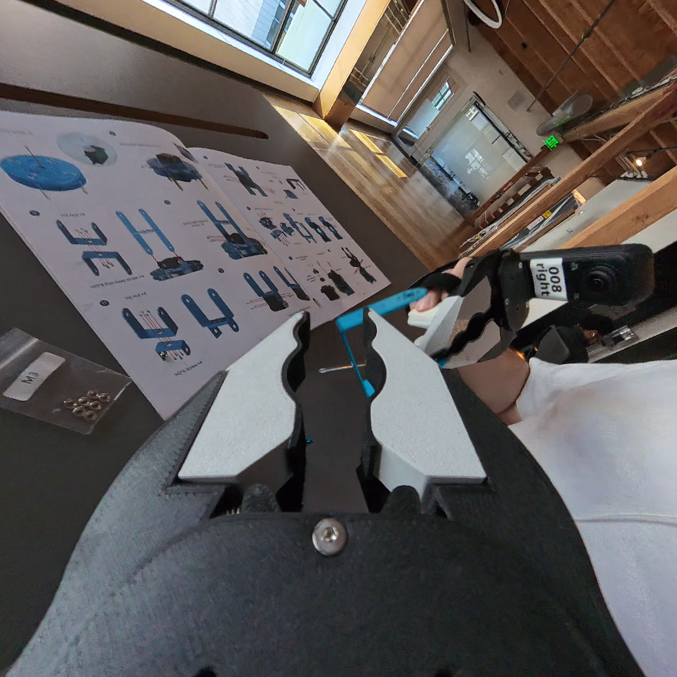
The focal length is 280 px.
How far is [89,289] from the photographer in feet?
0.65

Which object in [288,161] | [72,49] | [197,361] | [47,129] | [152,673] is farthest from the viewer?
[288,161]

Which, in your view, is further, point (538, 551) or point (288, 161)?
point (288, 161)

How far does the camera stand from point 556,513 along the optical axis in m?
0.06

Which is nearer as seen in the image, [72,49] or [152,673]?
[152,673]

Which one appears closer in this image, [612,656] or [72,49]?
[612,656]

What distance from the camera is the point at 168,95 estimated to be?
404mm

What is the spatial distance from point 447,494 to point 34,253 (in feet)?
0.91

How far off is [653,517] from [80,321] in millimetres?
411

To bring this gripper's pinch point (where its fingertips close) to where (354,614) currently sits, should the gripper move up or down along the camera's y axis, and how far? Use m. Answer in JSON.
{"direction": "down", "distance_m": 0.055}

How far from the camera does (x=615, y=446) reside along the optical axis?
246 millimetres

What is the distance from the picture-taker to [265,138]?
1.793ft

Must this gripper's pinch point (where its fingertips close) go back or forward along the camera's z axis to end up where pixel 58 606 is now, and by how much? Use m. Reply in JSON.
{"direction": "back", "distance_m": 0.107}

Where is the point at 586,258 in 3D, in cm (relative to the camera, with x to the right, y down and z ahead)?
(19.3, -6.2, 22.1)

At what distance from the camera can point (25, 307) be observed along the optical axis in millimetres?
172

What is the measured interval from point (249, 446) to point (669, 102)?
5092 millimetres

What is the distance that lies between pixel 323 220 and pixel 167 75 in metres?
0.31

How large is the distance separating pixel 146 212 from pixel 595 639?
34.1 centimetres

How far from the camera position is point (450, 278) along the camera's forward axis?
0.807 ft

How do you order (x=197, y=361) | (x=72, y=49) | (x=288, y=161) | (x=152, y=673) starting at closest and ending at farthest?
(x=152, y=673) → (x=197, y=361) → (x=72, y=49) → (x=288, y=161)

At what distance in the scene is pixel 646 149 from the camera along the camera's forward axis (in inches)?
175.21

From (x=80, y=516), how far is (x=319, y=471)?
0.14 metres

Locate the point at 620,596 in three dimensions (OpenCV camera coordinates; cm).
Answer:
(18.7, 17.1, 18.8)

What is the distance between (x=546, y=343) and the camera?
2497 mm

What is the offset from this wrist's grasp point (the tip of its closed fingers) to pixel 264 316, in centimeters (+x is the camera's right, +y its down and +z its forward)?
(-7.0, -0.7, 12.1)

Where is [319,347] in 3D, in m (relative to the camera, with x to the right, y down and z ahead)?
(-0.020, 0.010, 0.308)

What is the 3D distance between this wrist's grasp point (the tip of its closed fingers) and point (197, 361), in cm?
12.9
